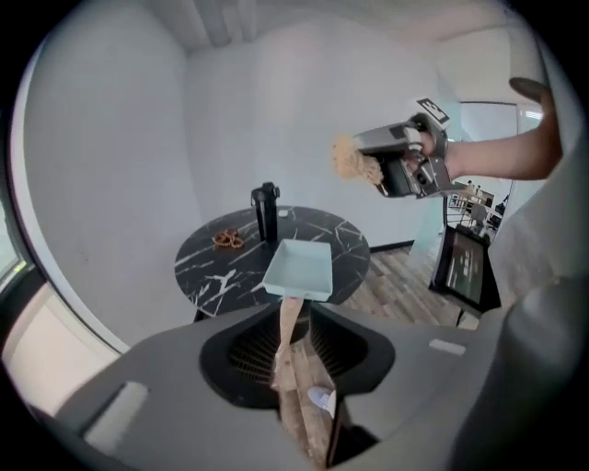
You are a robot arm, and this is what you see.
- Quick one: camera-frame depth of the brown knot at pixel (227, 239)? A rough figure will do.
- Approximately 54 centimetres
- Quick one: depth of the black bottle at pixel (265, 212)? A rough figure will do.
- Approximately 48 centimetres
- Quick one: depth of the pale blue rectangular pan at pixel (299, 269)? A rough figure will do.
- Approximately 39 centimetres
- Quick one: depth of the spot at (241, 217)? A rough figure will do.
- Approximately 77 centimetres
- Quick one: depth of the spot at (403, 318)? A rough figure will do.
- Approximately 78 centimetres
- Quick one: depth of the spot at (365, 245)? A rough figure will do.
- Approximately 50 centimetres
